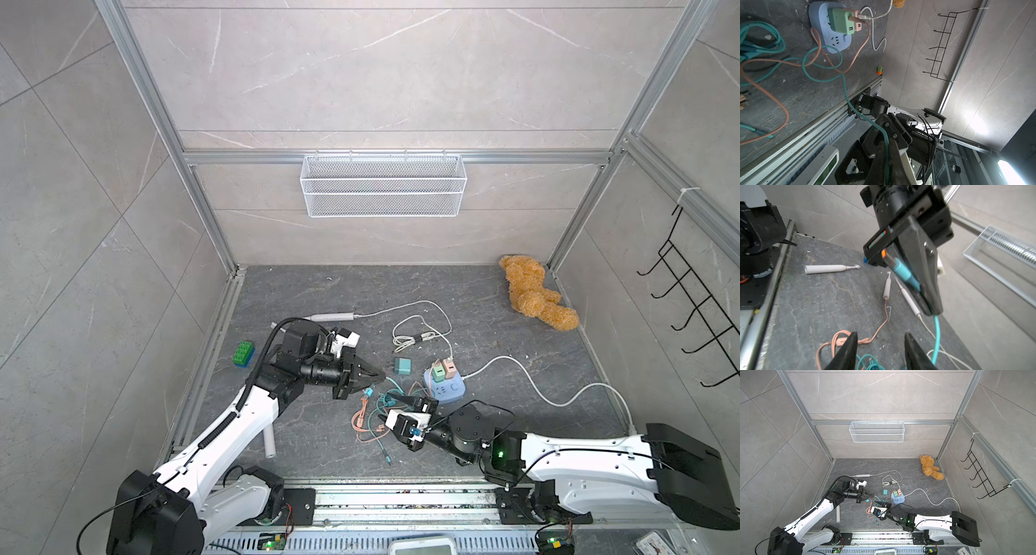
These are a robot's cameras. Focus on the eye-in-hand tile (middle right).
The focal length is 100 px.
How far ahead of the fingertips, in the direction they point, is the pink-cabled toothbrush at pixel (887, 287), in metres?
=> approximately 0.327 metres
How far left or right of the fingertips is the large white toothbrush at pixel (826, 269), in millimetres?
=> 193 millimetres to the left
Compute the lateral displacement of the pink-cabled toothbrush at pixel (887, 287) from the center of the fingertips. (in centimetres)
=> 1.8 centimetres to the right
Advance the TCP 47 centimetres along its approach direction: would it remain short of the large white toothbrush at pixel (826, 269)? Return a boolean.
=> false
